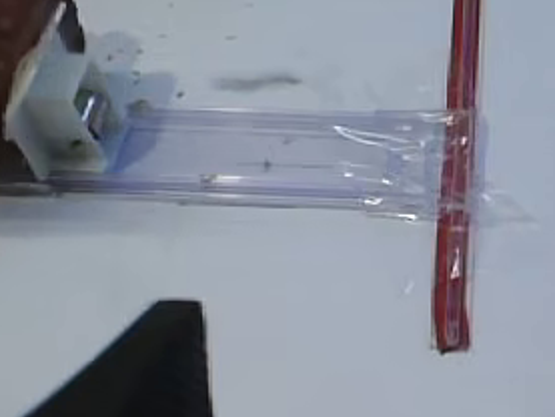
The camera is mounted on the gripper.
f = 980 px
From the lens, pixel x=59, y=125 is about 32.1 cm away.
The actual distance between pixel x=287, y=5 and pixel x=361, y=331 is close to 13.9 cm.
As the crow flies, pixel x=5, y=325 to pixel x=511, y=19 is 20.4 cm.
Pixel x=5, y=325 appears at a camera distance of 32.7 cm.
